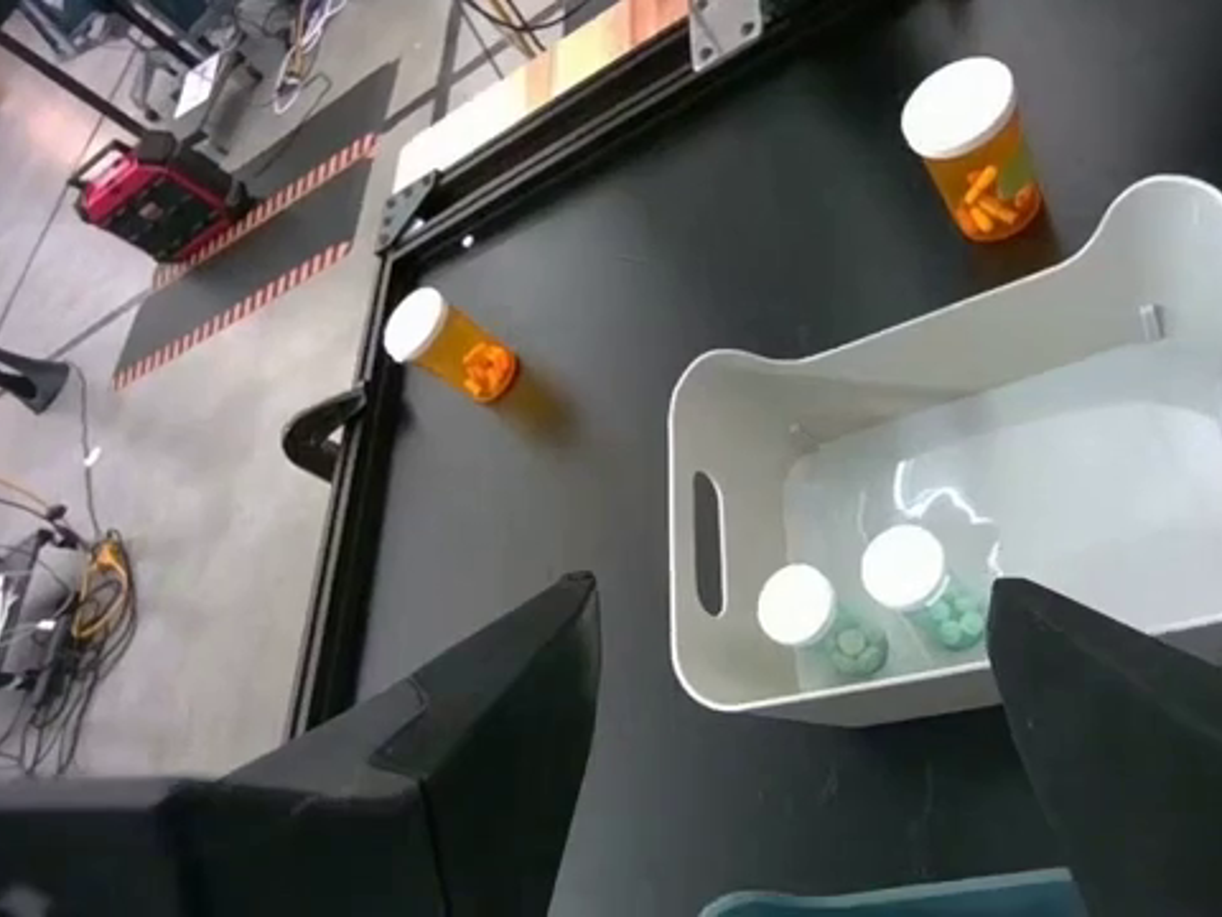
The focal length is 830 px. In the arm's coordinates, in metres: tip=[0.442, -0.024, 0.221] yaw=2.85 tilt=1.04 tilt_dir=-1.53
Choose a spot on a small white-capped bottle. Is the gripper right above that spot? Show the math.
Small white-capped bottle: at (805, 620)
Going straight down, the gripper lands at: (1087, 851)
Offset right in the picture: about -0.060 m
Offset up in the picture: about 0.065 m
Picture right, in the arm's axes = (cos(yaw), sin(yaw)) = (cos(2.85), sin(2.85)) = (-0.958, 0.287)
Picture up, in the arm's axes = (-sin(yaw), cos(yaw)) = (-0.287, -0.958)
Move = offset right * picture right + offset up * picture up = -0.060 * (-0.958, 0.287) + 0.065 * (-0.287, -0.958) = (0.039, -0.079) m
Target = tip + move = (0.442, -0.024) + (0.039, -0.079) = (0.481, -0.103) m
Length of the move = sqrt(0.039^2 + (-0.079)^2) = 0.088 m
Lined up (within 0.02 m)? 0.088 >= 0.02, so no
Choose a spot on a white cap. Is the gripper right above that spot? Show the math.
White cap: at (963, 100)
Going straight down, the gripper lands at: (1087, 851)
Offset right in the picture: about 0.032 m, after correcting for the viewing angle (in raw pixels, the point is left of the landing spot)
Offset up in the picture: about 0.256 m
Picture right, in the arm's axes = (cos(yaw), sin(yaw)) = (cos(2.85), sin(2.85)) = (-0.958, 0.287)
Picture up, in the arm's axes = (-sin(yaw), cos(yaw)) = (-0.287, -0.958)
Move = offset right * picture right + offset up * picture up = 0.032 * (-0.958, 0.287) + 0.256 * (-0.287, -0.958) = (-0.104, -0.236) m
Target = tip + move = (0.442, -0.024) + (-0.104, -0.236) = (0.338, -0.260) m
Length of the move = sqrt((-0.104)^2 + (-0.236)^2) = 0.258 m
Lined up (within 0.02 m)? 0.258 >= 0.02, so no
